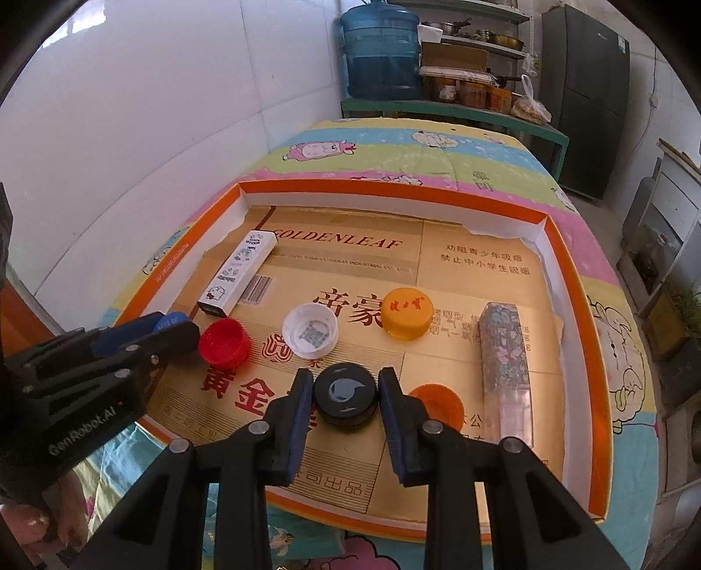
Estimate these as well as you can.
What does the yellow-orange cap @ x=406, y=312 measure across in cm?
=> approx. 3.0 cm
quick check: the white cap @ x=310, y=331 or the orange cap @ x=438, y=406 closer to cam?
=> the orange cap
Can you tell how far the tray @ x=394, y=191 is from the camera in cm?
=> approx. 21.4 cm
Which has more distance from the camera: the yellow-orange cap @ x=406, y=312 or the cartoon-print blanket @ x=416, y=149?
=> the cartoon-print blanket
Is it the black bottle cap @ x=346, y=395 or the red cap @ x=224, y=343 that's farther from the camera?
=> the red cap
